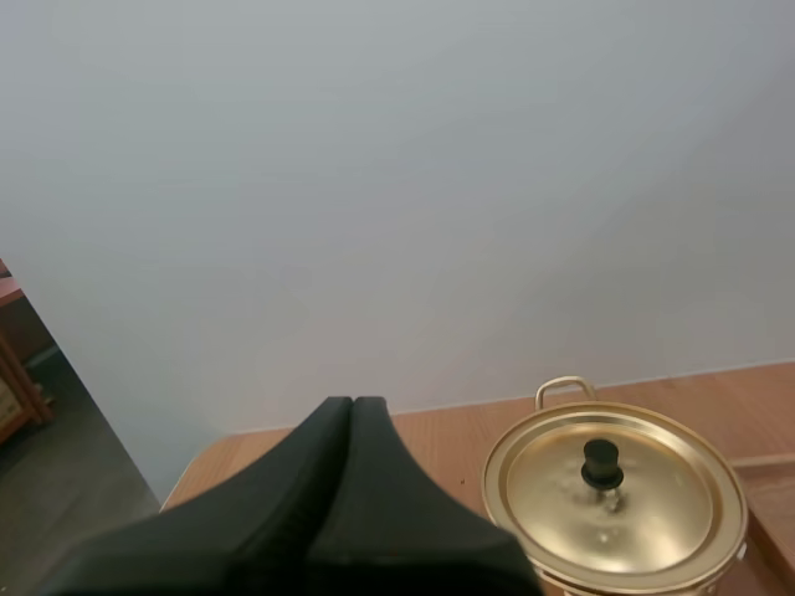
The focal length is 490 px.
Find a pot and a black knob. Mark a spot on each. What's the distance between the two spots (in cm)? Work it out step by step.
Pot: pixel (616, 499), depth ≈ 32.2 cm
Black knob: pixel (603, 474), depth ≈ 33.0 cm
Gap in the image plane ≈ 1.6 cm
Depth gap = 33.0 - 32.2 = 0.8 cm
Distance = √(gap in the image plane² + depth gap²) = √(1.6² + 0.8²) = 1.8 cm
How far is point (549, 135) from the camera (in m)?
0.431
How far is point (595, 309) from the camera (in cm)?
50.6
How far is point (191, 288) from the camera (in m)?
0.519
